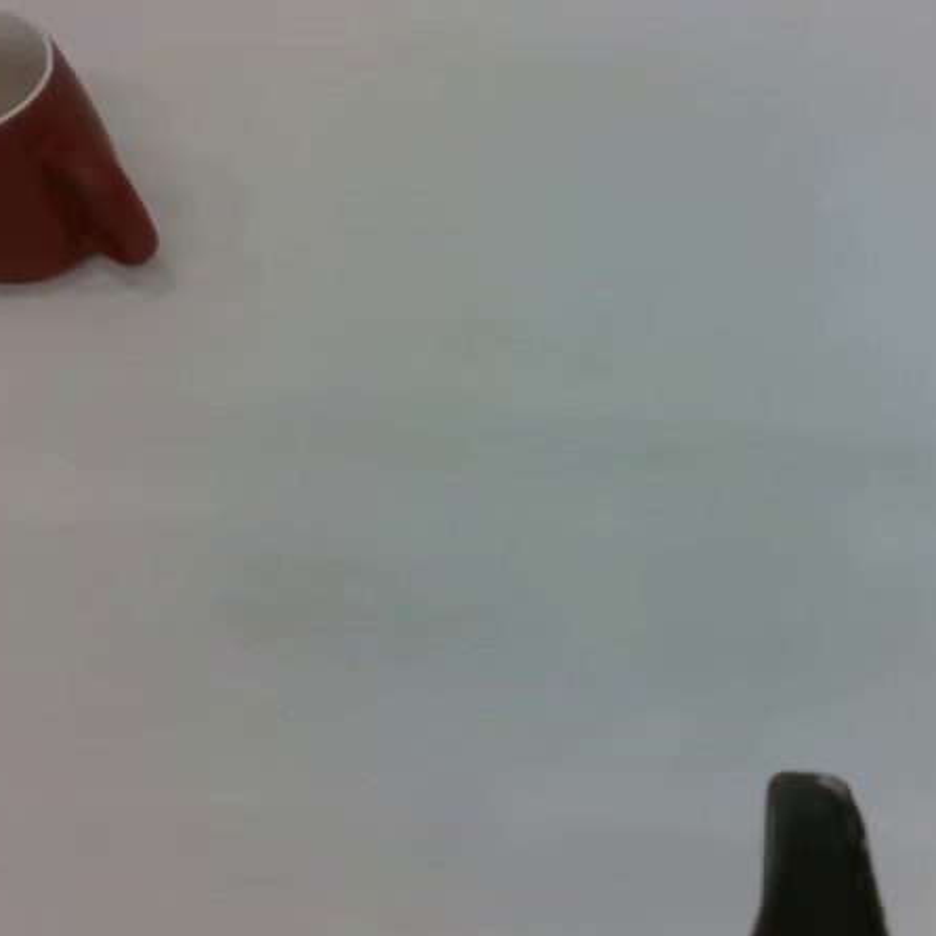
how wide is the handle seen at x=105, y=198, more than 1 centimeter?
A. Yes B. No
A

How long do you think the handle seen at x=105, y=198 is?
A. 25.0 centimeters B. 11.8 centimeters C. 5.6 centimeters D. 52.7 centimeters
C

